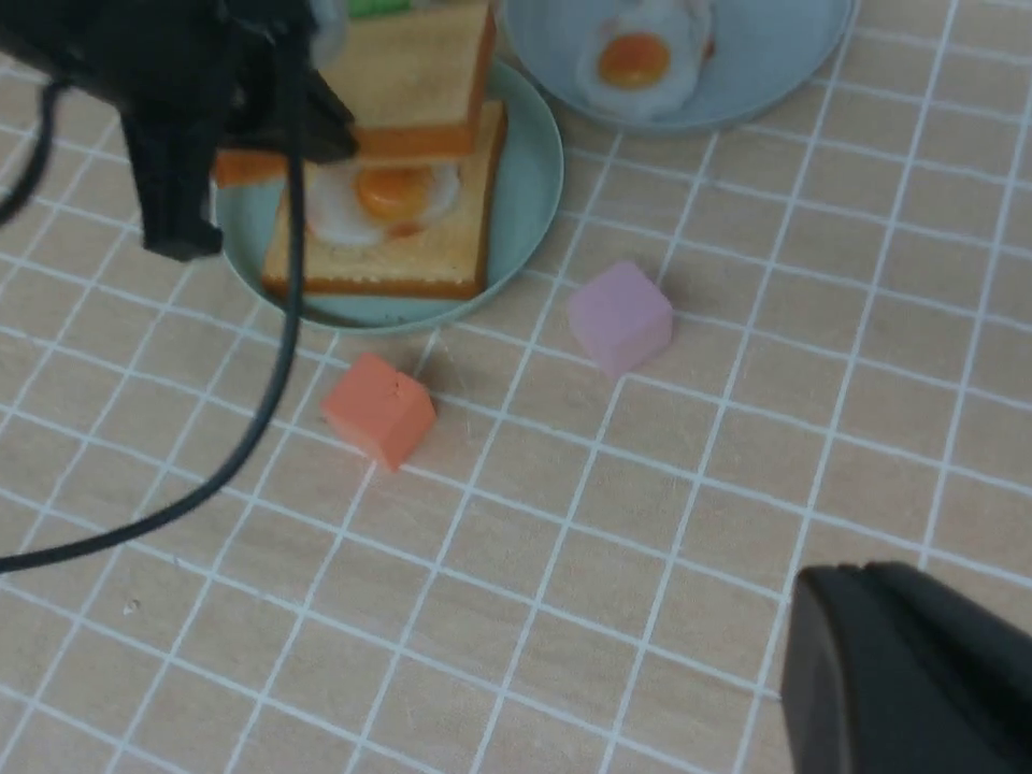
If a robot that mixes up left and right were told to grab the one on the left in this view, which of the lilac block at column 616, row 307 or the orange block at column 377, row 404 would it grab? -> The lilac block.
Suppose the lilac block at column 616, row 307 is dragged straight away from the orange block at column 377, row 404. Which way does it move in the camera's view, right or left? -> Right.
